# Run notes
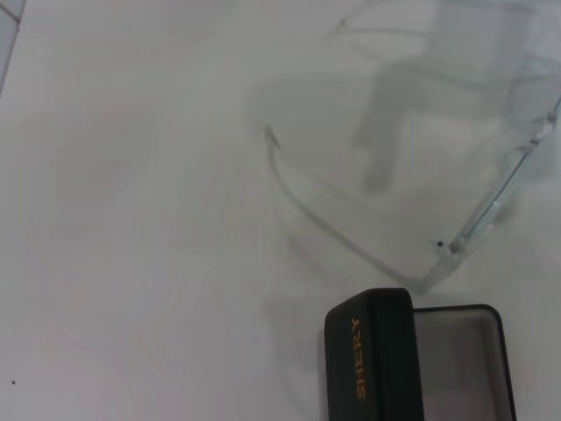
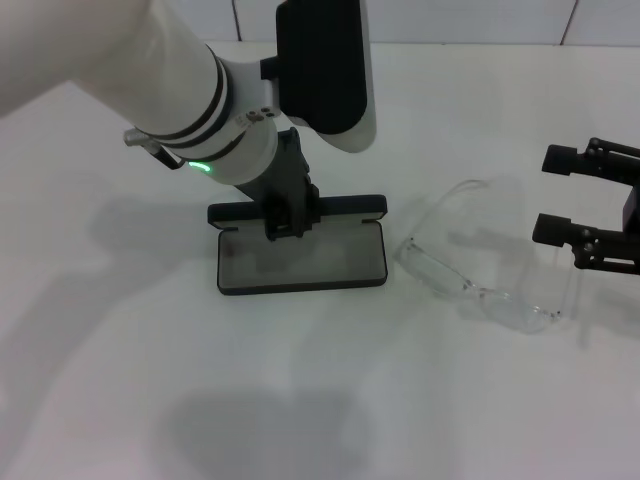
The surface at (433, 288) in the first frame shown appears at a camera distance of 26.8 cm.
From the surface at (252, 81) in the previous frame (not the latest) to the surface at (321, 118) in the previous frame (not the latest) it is 5.6 cm.
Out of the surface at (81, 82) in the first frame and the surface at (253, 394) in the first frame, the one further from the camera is the surface at (81, 82) in the first frame.
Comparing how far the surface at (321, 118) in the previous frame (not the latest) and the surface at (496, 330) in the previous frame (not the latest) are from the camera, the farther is the surface at (321, 118) in the previous frame (not the latest).
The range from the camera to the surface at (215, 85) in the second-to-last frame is 35.0 cm.
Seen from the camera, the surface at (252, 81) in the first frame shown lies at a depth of 34.2 cm.
